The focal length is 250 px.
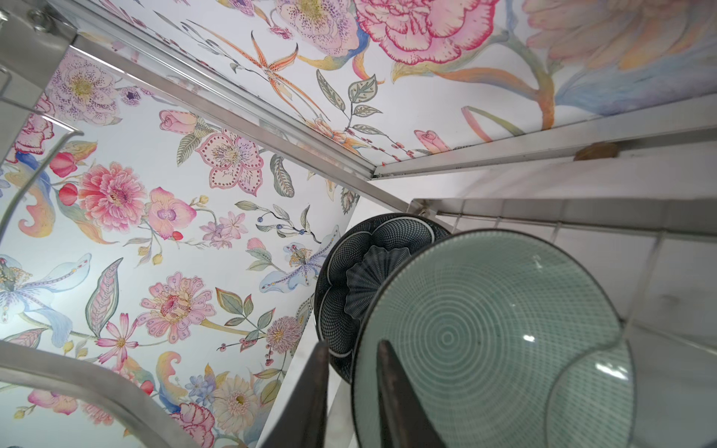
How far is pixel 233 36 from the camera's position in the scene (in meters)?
0.368

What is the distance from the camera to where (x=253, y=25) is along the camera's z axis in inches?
12.65

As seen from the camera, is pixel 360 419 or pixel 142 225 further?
pixel 142 225

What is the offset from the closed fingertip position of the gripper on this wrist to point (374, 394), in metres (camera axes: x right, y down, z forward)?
(0.011, 0.015, 0.001)

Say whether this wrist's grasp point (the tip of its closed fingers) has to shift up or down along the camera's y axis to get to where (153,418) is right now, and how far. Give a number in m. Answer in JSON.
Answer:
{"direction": "down", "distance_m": 0.091}

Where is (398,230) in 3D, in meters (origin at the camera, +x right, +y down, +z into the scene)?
(0.037, 0.012, 0.187)

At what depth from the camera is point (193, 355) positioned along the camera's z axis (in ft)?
1.939

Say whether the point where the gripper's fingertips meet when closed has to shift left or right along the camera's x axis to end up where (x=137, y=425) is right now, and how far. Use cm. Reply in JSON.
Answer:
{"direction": "left", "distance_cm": 14.6}

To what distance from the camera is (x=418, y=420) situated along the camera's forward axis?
0.060m

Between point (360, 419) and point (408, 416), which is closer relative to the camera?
point (408, 416)

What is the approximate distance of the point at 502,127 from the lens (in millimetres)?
275

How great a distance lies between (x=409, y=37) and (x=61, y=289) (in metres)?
0.761

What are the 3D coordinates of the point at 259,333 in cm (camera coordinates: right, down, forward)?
(-22.6, 28.5, 63.0)

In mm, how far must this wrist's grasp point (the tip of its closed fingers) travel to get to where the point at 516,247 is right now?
80

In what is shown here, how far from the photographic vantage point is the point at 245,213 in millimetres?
599

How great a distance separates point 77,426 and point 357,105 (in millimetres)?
851

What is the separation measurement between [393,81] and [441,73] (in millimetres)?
63

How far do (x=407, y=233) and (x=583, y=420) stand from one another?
0.396 feet

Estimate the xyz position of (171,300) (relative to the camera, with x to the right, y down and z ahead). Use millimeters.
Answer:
(-403, 189, 569)

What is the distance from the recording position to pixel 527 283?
11.4 cm

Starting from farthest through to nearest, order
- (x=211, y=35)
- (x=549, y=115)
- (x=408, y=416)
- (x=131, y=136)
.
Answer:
(x=131, y=136), (x=211, y=35), (x=549, y=115), (x=408, y=416)

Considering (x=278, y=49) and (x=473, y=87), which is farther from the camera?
(x=278, y=49)

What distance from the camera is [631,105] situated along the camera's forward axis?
7.21 inches

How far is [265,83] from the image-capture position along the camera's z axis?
47.4cm

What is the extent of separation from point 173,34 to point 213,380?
0.702m

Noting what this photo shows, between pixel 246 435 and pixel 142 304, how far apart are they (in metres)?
0.405

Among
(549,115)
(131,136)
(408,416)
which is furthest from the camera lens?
(131,136)
